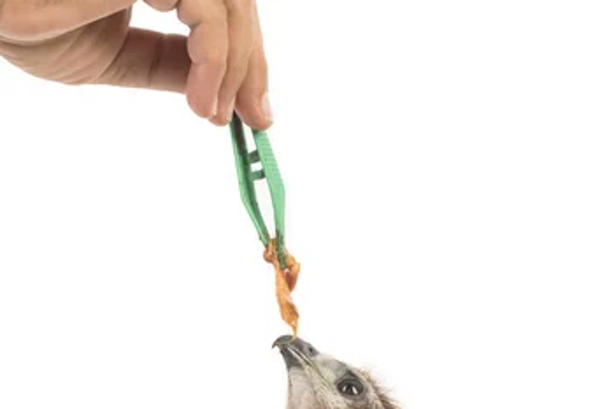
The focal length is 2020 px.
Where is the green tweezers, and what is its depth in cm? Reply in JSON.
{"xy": [260, 172], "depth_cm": 135.4}
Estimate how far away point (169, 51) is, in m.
1.453
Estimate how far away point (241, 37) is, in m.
1.338
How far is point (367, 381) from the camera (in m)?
1.349
